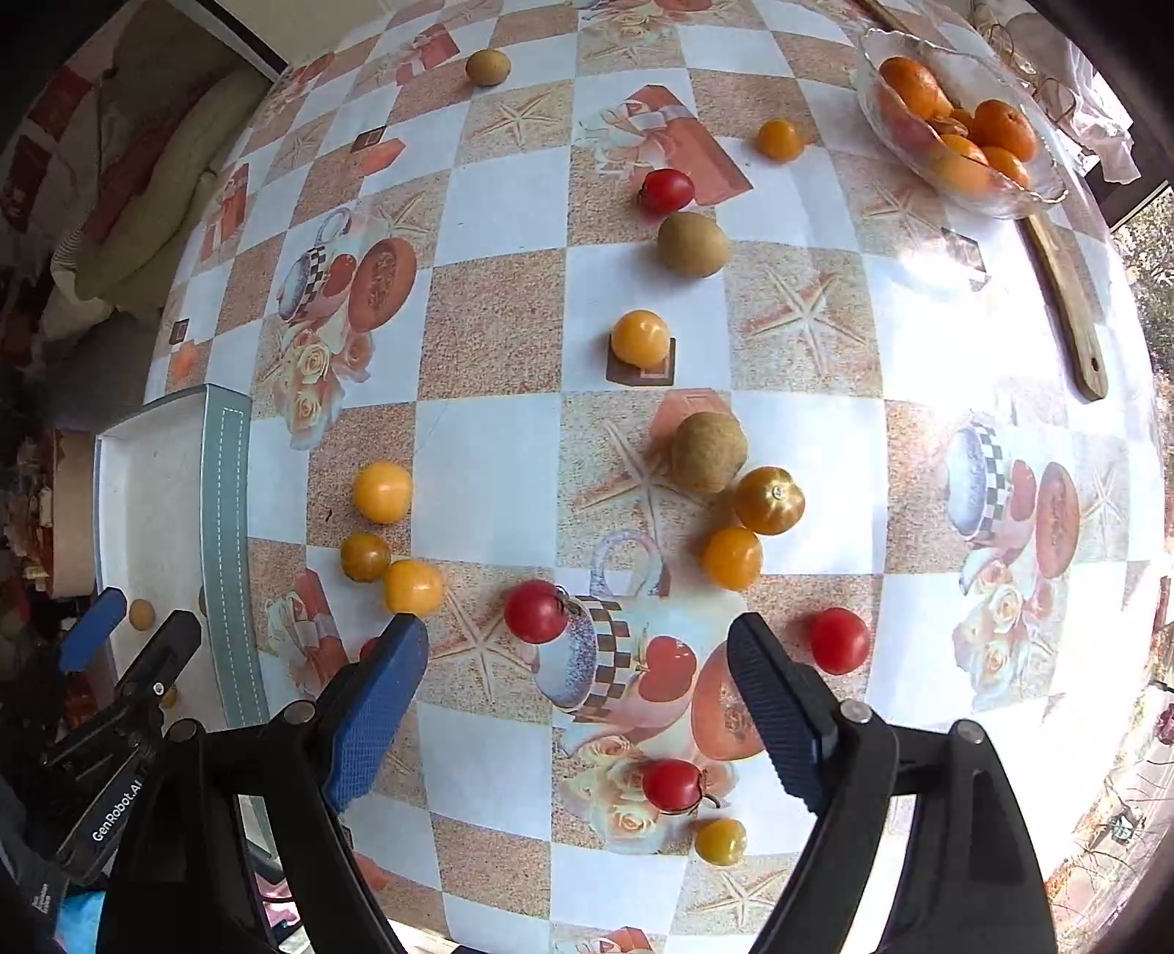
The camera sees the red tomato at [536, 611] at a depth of 150 mm.
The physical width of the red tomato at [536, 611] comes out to 23 mm.
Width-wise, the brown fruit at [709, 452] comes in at 24 mm.
